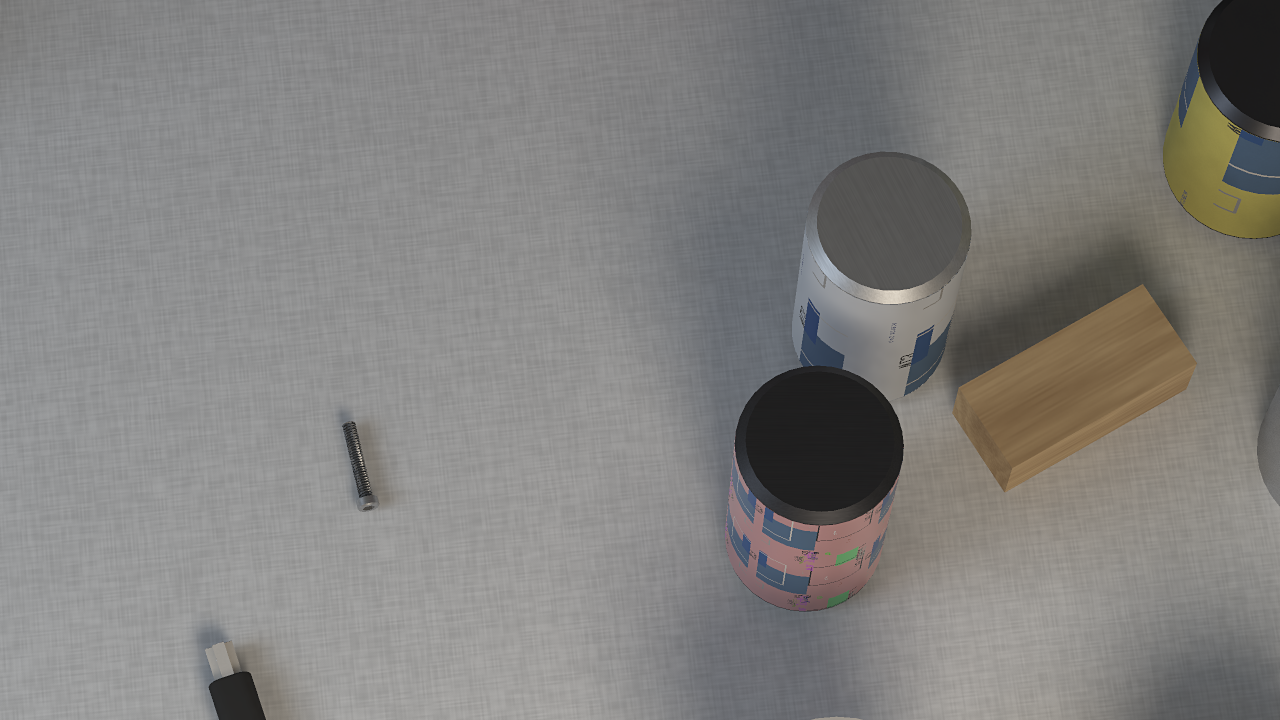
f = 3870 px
Operator: Work out how far the bolt near (359,469) is from the camera's viewpoint. Answer in cm. A rough figure will do.
Robot: 162 centimeters
Operator: Let me know the depth of the plug near (232,685). Answer in cm. A rough figure will do.
Robot: 158 centimeters
Operator: is the camera less than 80 centimeters away from the can near (881,270)
Robot: nope
Operator: Quick check: how far is the bolt near (359,469) from the can near (881,270), in cm? A rough figure will do.
Robot: 24 centimeters
